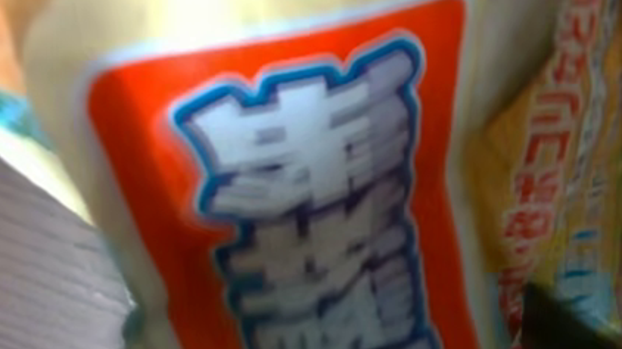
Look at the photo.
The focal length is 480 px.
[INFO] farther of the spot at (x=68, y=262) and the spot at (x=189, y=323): The spot at (x=68, y=262).
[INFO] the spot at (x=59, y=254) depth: 116 millimeters.
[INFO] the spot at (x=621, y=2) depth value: 85 millimeters.
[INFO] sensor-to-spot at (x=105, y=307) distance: 120 millimeters.
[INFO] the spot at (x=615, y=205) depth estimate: 97 millimeters.
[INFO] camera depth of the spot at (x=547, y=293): 85 millimeters.
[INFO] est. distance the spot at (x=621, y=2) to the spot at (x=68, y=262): 131 millimeters.
